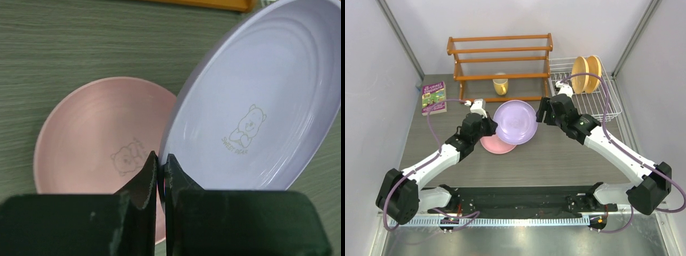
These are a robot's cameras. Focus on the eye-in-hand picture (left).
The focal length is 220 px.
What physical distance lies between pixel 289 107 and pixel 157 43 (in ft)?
0.676

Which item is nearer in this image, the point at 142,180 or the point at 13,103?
the point at 142,180

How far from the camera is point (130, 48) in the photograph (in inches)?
12.03

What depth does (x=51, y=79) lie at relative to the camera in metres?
0.256

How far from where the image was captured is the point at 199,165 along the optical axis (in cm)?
17.5

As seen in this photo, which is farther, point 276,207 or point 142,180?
point 142,180

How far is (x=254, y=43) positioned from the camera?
0.144 m

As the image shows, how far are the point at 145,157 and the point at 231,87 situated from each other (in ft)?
0.513

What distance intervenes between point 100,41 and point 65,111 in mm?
112

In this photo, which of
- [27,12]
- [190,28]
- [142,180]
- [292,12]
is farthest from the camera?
[190,28]

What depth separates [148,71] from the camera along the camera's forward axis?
310 millimetres

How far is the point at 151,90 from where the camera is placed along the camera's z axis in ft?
0.912

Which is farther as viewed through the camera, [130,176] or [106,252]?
[130,176]

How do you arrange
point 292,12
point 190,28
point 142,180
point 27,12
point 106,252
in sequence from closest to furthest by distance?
point 106,252 < point 142,180 < point 292,12 < point 27,12 < point 190,28

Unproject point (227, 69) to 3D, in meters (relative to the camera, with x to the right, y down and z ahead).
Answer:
(0.038, -0.039, 0.147)

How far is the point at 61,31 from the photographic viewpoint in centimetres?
27.1

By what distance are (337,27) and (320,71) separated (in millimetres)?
41

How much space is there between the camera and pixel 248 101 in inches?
6.93

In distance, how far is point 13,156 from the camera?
22.7 centimetres

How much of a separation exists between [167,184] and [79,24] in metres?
0.272

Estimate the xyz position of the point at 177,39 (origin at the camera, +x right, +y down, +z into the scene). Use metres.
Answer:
(0.011, -0.136, 0.341)

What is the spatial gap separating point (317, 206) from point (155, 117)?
13.63 inches

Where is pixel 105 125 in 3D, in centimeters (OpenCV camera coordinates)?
(-7.8, -0.3, 26.6)
